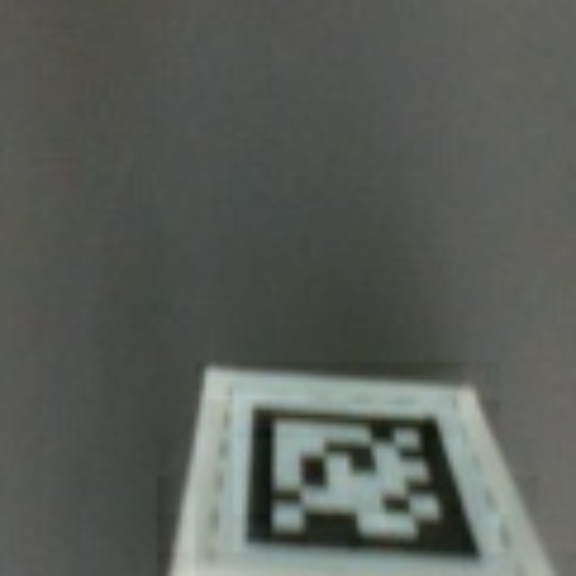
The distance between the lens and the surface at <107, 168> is 5.2 inches.
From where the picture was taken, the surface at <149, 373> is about 5.4 inches away.
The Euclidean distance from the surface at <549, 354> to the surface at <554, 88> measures 1.1 inches.
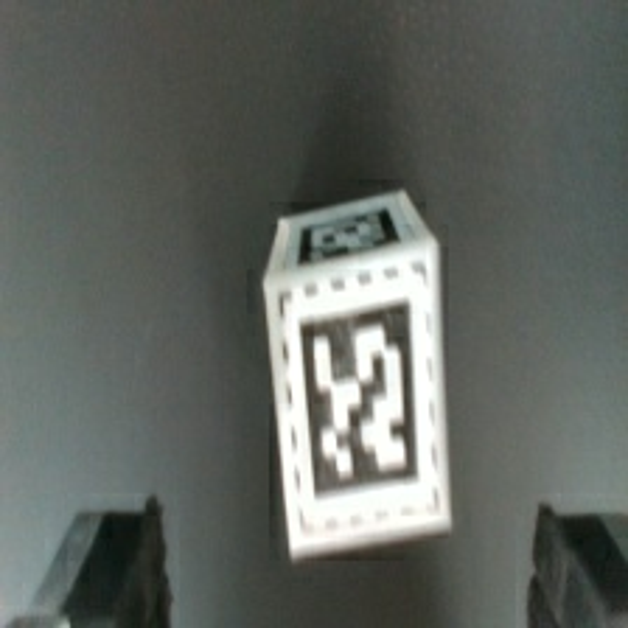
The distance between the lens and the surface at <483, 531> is 4.7 inches.
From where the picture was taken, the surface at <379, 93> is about 4.1 inches away.
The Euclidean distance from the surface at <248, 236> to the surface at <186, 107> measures 0.9 inches.
